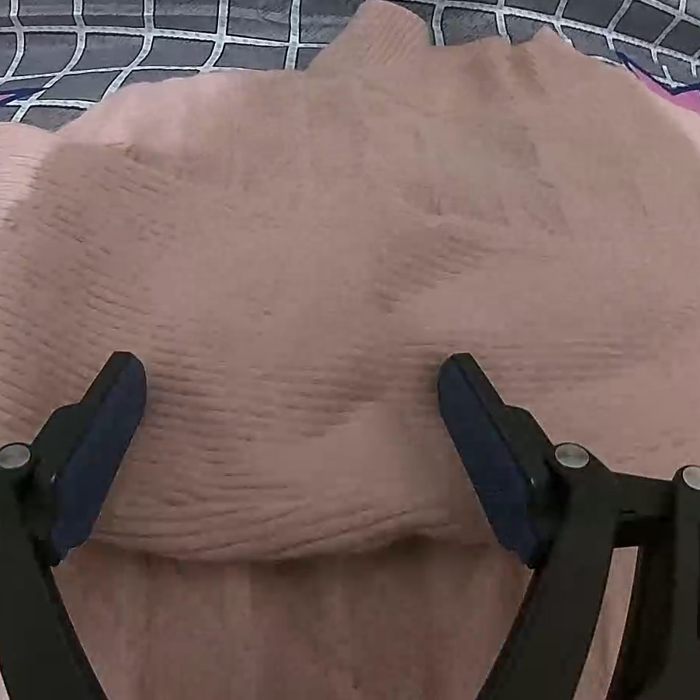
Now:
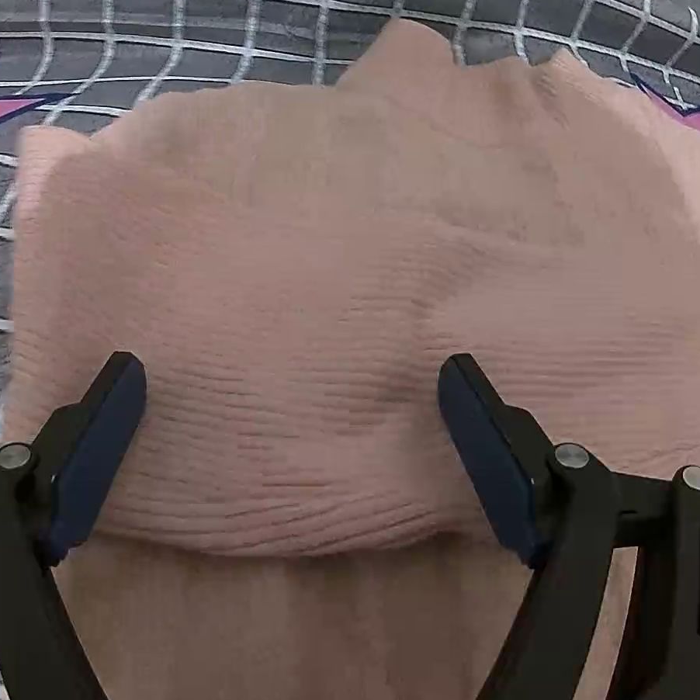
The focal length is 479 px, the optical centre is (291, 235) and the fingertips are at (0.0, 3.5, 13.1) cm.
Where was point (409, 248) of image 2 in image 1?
[394, 236]
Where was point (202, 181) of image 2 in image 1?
[175, 172]
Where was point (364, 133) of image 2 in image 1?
[340, 117]
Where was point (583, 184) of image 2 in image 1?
[570, 167]
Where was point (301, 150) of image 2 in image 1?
[277, 137]
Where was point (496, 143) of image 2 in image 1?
[478, 126]
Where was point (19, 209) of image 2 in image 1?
out of view
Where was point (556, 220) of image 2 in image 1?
[543, 205]
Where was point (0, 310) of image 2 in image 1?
out of view
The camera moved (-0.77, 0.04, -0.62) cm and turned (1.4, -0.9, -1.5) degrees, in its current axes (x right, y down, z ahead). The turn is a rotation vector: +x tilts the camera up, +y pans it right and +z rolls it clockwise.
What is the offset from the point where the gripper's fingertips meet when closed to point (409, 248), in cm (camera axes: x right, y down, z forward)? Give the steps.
Match in image 1: (394, 236)
Lens distortion: small
Corrected for the turn = (394, 236) rotated by (-1.4, 0.9, 1.5) degrees = (402, 251)
Parallax in x = 402 − 409 = -7 px, too small to triangulate
Estimated depth ≈ 14.7 cm
Right of the camera = (x − centre x) × depth ÷ focal length = (409 − 291) × 14.7 ÷ 479 = 3.6 cm
Down from the camera = (y − centre y) × depth ÷ focal length = (248 − 235) × 14.7 ÷ 479 = 0.4 cm
From the fingertips = (right, down, depth) − fingertips = (3.6, 0.4, 14.7) − (0.0, 3.5, 13.1) = (3.6, -3.1, 1.6) cm
Between the fingers? no
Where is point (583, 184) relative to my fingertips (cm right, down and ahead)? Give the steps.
Match in image 1: (570, 167)
Lens distortion: too large to triangulate
Estimated depth ≈ 17.8 cm
Right of the camera ≈ 12.6 cm
Down from the camera ≈ -2.2 cm
From the fingertips = (right, down, depth) − fingertips = (12.6, -2.2, 17.8) − (0.0, 3.5, 13.1) = (12.6, -5.7, 4.7) cm
Between the fingers? no
